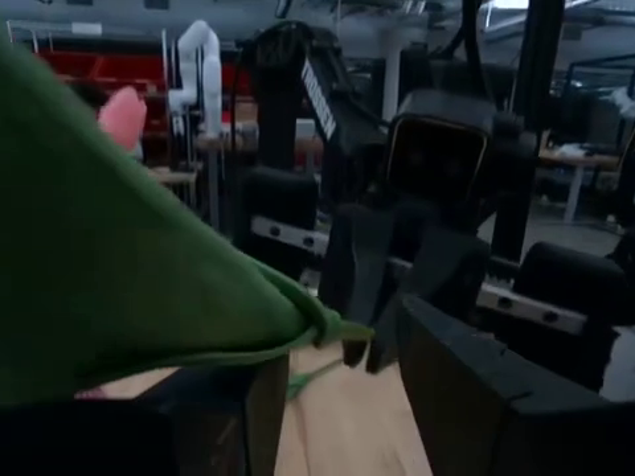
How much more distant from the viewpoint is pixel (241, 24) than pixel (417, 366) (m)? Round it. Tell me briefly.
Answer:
4.1 m more distance.
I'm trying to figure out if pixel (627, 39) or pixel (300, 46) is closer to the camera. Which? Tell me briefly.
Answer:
Pixel (300, 46).
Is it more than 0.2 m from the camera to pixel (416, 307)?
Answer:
No
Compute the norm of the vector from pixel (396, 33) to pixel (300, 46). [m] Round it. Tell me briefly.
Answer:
About 4.9 m.
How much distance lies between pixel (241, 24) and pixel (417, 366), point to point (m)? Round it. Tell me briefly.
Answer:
Around 4.7 m.
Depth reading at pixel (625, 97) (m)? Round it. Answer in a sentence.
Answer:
It's 4.7 m away.
